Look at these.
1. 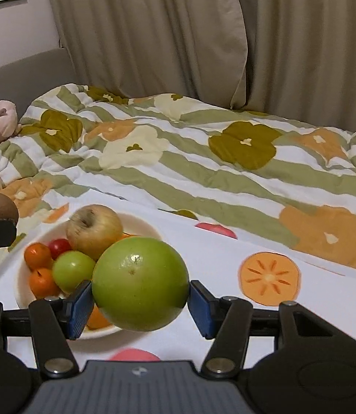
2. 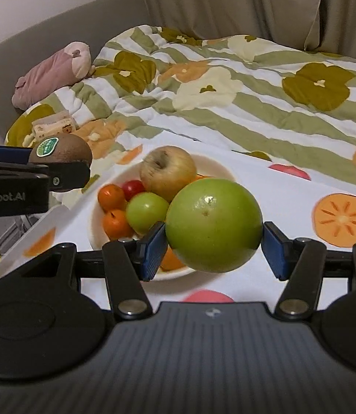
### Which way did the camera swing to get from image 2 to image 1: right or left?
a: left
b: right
b

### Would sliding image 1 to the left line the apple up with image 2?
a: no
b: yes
a

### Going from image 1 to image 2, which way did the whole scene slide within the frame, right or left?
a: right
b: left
a

